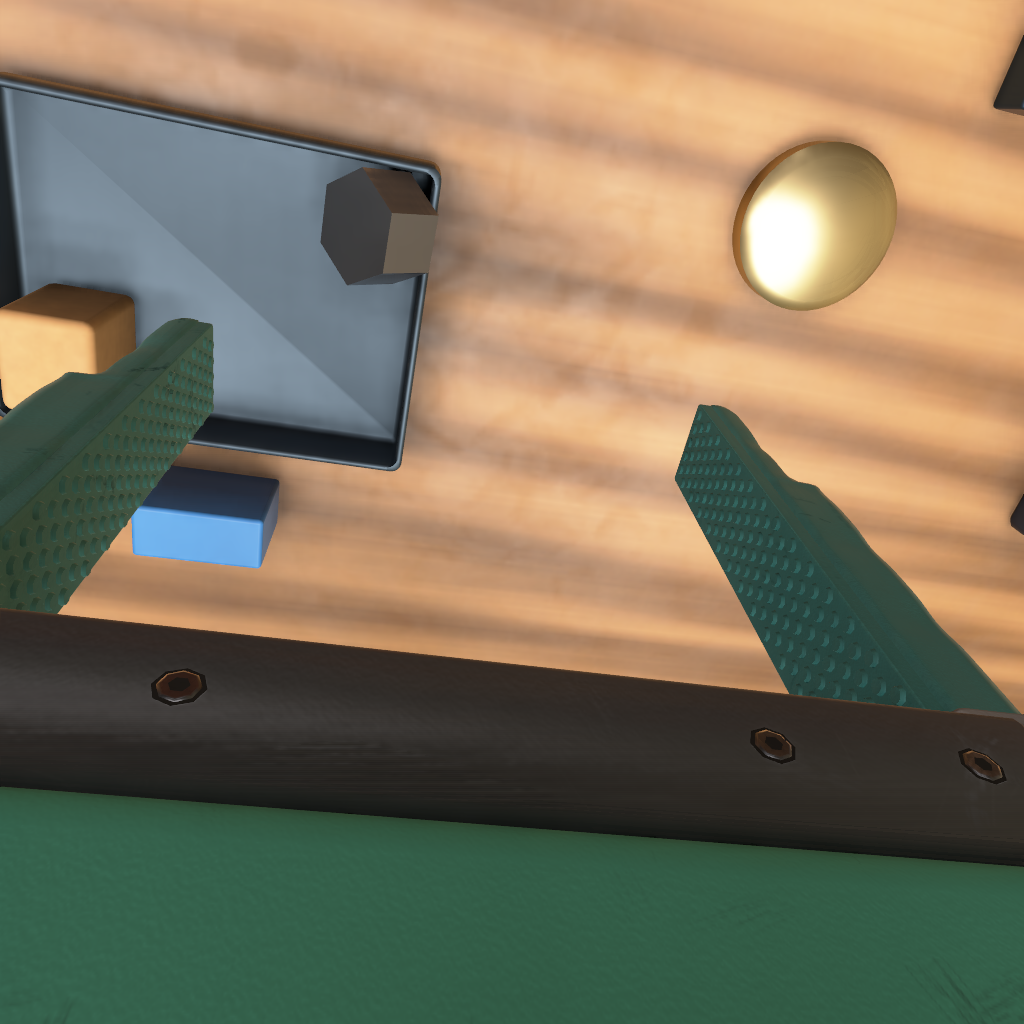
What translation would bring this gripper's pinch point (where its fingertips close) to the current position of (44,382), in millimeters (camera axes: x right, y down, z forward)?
(-164, -21, 83)

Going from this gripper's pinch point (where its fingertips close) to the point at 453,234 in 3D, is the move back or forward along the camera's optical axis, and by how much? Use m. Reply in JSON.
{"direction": "forward", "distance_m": 0.122}

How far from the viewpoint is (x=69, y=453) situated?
0.404 feet

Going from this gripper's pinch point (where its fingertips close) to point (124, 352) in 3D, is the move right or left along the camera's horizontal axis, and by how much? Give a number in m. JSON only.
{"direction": "left", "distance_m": 0.149}

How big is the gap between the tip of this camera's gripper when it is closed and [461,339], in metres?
0.153

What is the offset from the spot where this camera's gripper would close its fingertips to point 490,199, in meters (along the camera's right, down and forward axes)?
(0.005, -0.104, 0.116)

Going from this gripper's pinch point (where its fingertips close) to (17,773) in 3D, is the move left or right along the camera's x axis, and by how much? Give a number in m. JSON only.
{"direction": "left", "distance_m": 0.025}

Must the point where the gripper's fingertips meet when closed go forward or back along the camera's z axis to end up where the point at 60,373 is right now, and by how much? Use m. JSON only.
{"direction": "forward", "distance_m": 0.082}

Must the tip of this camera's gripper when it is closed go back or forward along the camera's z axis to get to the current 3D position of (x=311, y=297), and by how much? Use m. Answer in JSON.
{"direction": "forward", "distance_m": 0.126}

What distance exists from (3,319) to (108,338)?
0.114 feet

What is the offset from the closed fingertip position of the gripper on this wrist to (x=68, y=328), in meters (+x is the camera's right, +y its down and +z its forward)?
(-0.150, -0.039, 0.075)

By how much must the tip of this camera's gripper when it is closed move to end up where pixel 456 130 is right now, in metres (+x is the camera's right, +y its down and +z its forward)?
(-0.009, -0.127, 0.103)

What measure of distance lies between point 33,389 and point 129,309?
0.052 meters

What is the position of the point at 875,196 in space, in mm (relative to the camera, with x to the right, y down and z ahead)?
(155, -134, 322)

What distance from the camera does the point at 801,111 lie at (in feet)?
1.039

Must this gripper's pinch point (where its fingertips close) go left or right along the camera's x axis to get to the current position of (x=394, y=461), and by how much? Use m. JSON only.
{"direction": "left", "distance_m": 0.040}

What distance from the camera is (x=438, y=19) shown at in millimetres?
290

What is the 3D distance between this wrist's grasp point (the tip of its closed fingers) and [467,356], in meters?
0.155

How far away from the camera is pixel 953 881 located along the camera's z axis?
0.217 ft

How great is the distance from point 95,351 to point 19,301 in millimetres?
34
